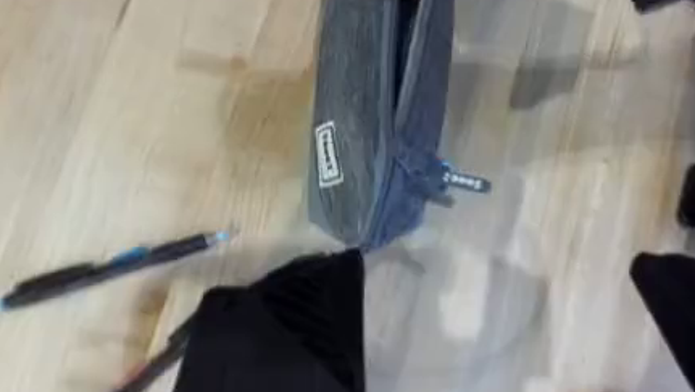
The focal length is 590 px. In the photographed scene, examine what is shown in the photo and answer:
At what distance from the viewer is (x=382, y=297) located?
15.13 inches

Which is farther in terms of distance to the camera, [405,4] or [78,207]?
[78,207]

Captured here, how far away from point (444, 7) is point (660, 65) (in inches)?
7.42

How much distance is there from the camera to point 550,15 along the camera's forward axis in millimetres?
427

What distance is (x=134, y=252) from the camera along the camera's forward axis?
375mm

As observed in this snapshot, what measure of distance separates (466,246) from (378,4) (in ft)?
0.552

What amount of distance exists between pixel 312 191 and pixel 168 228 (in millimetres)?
97

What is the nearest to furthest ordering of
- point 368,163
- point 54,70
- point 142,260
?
point 368,163, point 142,260, point 54,70

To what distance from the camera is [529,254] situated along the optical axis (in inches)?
15.55

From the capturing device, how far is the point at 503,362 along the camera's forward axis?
0.381m

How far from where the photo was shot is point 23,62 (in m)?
0.398

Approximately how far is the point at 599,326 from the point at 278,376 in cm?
33.5

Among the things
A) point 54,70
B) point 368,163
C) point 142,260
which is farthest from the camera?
point 54,70

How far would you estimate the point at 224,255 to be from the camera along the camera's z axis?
0.383 metres

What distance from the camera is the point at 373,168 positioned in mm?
310

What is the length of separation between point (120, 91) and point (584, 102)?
320 mm

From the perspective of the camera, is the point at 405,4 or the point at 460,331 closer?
the point at 405,4

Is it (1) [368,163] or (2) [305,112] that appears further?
(2) [305,112]

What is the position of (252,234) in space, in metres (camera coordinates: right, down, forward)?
(-0.062, 0.026, 0.387)

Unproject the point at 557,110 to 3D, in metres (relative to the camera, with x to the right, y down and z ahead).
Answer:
(0.149, -0.060, 0.415)

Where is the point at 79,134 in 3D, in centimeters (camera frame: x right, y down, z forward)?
(-17.4, -4.0, 39.1)

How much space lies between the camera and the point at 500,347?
15.08 inches

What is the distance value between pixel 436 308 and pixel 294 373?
283 millimetres
